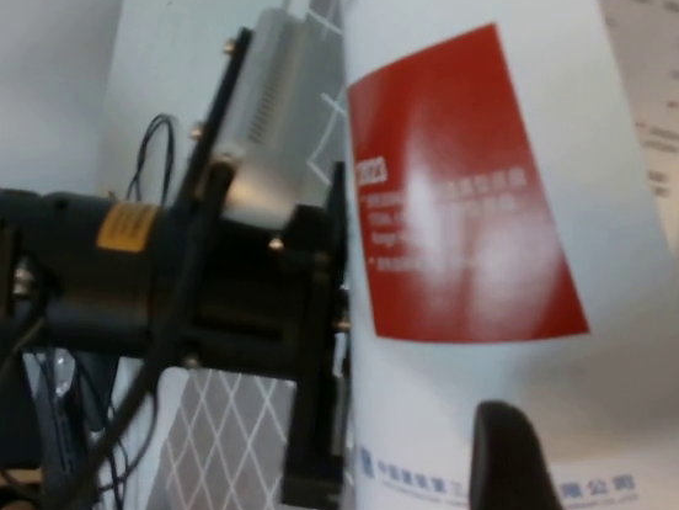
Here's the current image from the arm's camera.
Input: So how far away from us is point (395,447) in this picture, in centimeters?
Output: approximately 15 cm
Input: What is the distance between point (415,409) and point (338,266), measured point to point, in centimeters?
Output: approximately 10 cm
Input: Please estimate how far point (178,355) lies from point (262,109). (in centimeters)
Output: approximately 8 cm
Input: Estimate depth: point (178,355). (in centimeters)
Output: approximately 24 cm
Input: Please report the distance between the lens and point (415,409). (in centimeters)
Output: approximately 15 cm
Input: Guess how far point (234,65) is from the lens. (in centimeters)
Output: approximately 24 cm
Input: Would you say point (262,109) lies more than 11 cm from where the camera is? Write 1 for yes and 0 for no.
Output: 1
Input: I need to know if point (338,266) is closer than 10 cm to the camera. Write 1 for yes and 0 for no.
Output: 0
